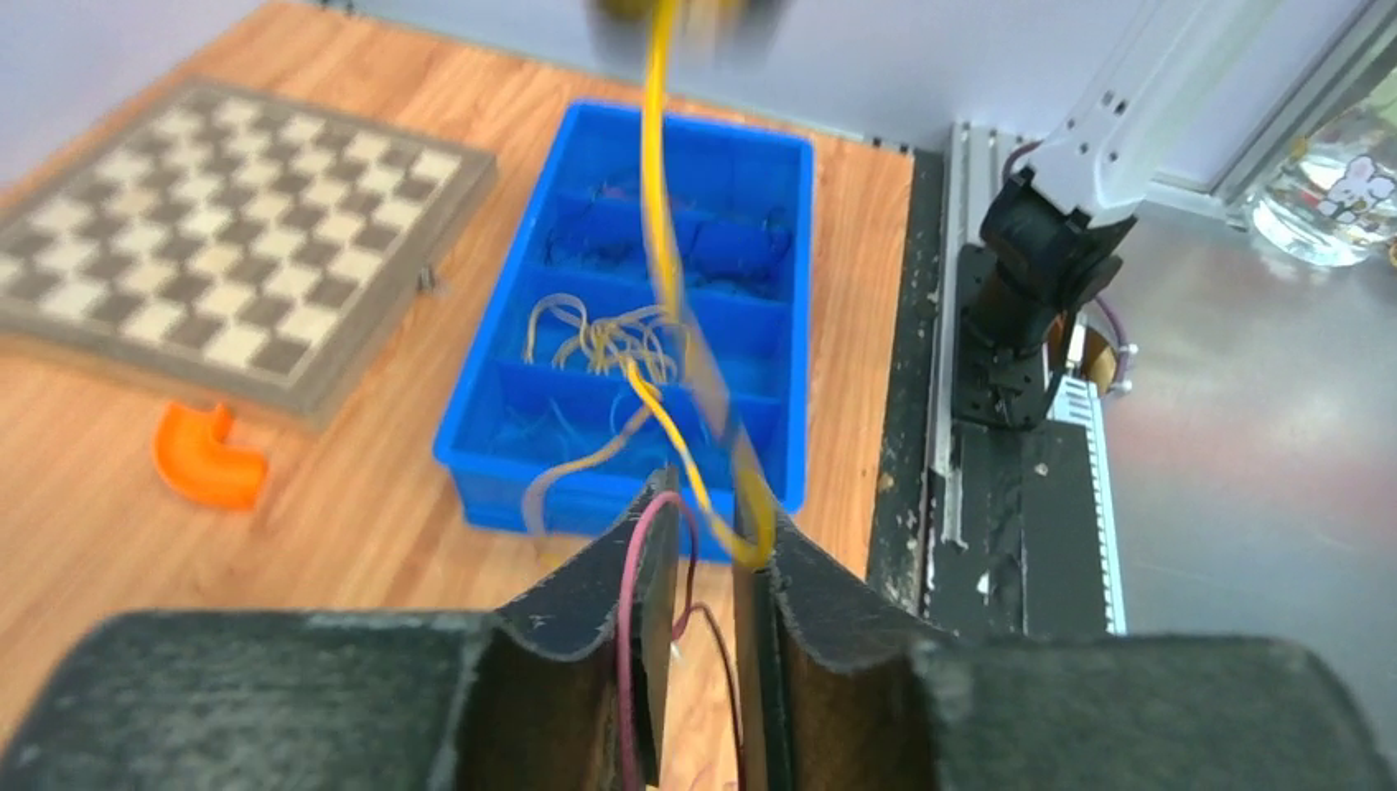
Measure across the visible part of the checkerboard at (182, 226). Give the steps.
Real span ~ 28.8 cm
Opposite edges: (43, 188), (413, 289)
Apparent span = sqrt((413 - 43)**2 + (289 - 188)**2) = 384 px
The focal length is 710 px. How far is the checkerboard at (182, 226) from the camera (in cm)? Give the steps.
Distance = focal length * real span / apparent span = 710 * 28.8 / 384 = 53.2 cm
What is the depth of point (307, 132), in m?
0.60
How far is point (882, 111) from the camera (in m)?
0.80
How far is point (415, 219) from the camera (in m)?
0.55
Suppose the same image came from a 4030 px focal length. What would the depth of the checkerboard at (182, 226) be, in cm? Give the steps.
Distance = focal length * real span / apparent span = 4030 * 28.8 / 384 = 302.2 cm
